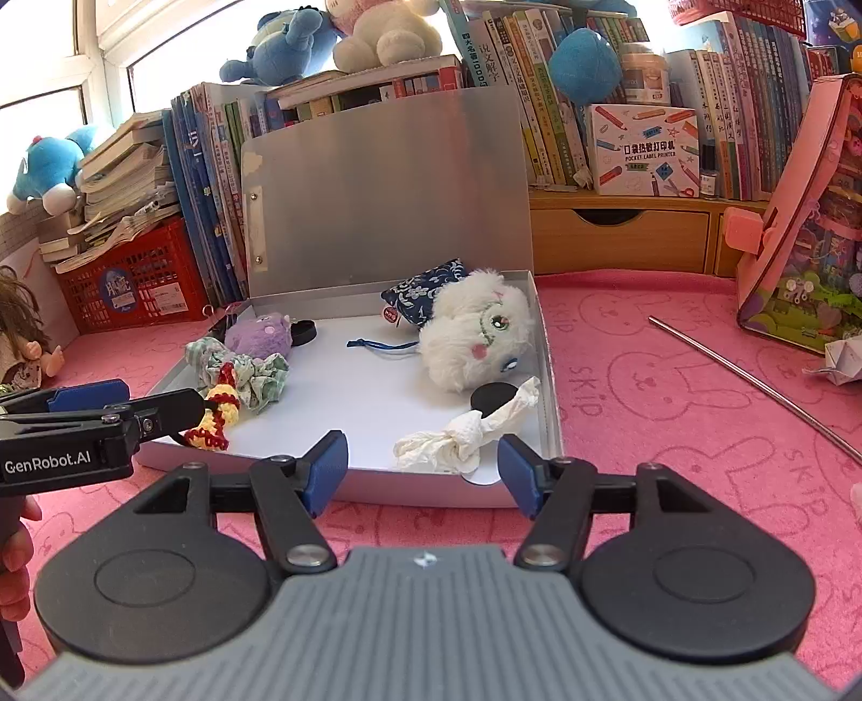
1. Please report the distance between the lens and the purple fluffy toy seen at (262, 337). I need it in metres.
It's roughly 0.315 metres from the lens.
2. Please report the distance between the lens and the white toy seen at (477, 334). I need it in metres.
It's roughly 0.256 metres from the lens.
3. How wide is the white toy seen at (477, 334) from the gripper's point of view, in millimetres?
Probably around 78 millimetres.
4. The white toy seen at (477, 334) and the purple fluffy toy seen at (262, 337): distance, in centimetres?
Somewhere around 17.9 centimetres.
